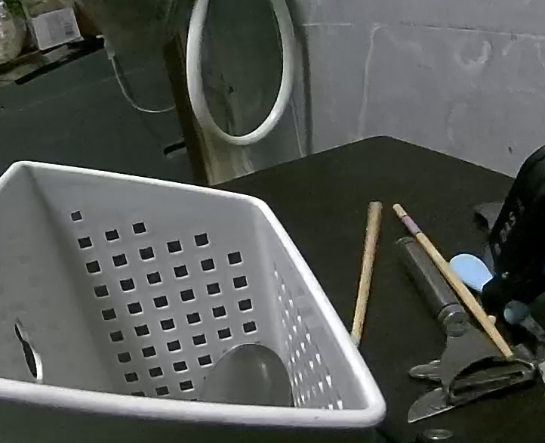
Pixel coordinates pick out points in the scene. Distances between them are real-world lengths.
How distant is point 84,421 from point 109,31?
2.413ft

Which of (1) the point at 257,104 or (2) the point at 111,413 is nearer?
(2) the point at 111,413

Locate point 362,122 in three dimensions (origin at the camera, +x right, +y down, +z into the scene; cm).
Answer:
(12.8, -13.8, 78.2)

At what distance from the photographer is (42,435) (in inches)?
3.37

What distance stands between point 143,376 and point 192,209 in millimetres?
67

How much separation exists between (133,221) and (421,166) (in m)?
0.47

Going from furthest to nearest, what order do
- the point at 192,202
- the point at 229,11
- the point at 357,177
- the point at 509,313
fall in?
the point at 229,11, the point at 357,177, the point at 509,313, the point at 192,202

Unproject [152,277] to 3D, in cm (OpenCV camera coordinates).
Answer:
(-4.3, 2.0, 20.2)

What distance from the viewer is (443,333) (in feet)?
1.13

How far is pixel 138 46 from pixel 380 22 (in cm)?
33.4

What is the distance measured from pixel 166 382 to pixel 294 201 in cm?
38.4

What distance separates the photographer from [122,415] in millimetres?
88

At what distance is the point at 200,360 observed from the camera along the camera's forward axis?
0.21 metres

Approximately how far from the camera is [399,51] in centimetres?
65.4

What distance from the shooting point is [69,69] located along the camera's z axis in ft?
3.71

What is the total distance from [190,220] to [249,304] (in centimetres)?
3.8

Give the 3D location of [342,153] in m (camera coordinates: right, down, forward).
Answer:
(0.086, -0.083, 0.688)

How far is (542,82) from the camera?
0.48 meters

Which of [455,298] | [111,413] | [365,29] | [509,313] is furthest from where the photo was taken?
[365,29]

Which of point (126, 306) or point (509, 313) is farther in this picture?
point (509, 313)

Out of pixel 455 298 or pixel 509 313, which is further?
pixel 455 298

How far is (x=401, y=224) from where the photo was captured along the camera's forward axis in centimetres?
49.3

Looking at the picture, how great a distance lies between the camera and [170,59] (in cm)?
95.1
